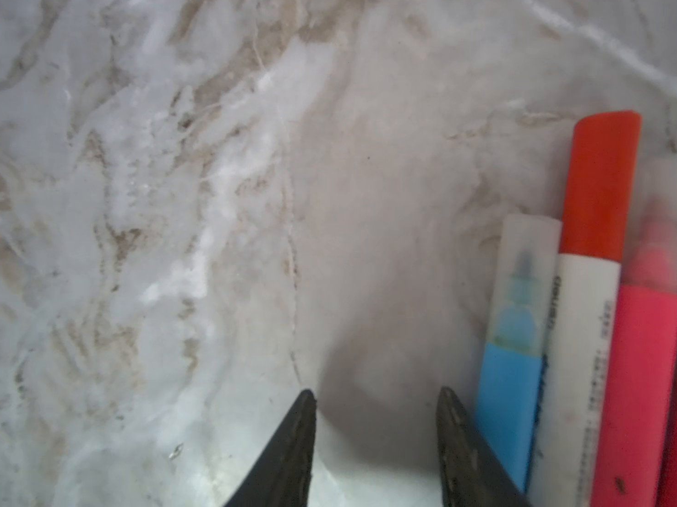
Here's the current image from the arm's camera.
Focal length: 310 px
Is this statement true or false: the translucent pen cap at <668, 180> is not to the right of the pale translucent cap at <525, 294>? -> False.
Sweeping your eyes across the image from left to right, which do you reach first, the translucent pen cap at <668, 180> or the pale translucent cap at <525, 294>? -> The pale translucent cap.
